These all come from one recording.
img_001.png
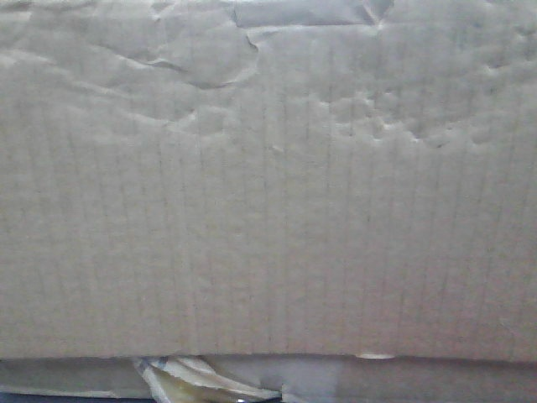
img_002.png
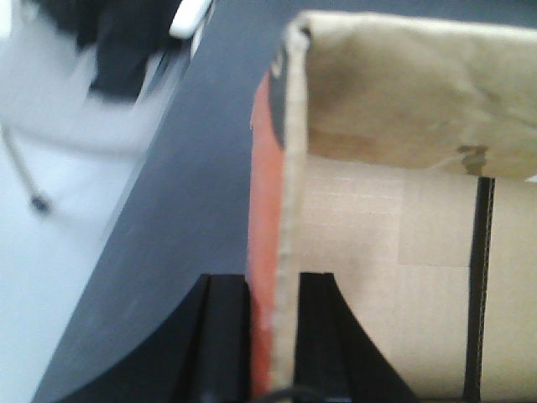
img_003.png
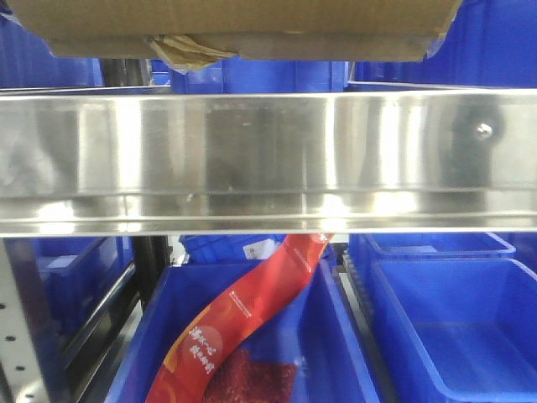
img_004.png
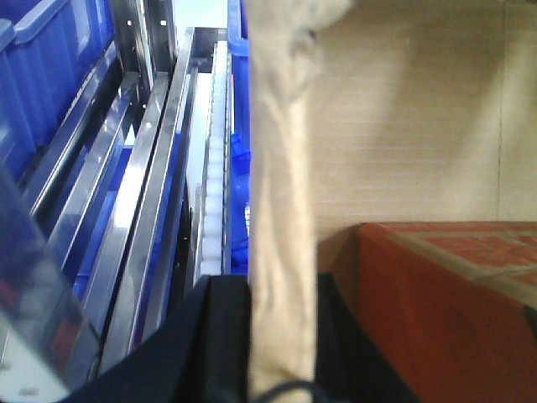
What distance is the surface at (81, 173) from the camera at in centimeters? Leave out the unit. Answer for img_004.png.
58.0
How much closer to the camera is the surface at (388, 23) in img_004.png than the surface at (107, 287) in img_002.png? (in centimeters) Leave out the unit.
19.6
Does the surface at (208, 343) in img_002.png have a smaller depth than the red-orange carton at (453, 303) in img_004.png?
yes
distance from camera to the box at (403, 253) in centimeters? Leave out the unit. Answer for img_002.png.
27.7
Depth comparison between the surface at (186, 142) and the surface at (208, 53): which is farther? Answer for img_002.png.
surface at (208, 53)
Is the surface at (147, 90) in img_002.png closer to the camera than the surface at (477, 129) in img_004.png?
no
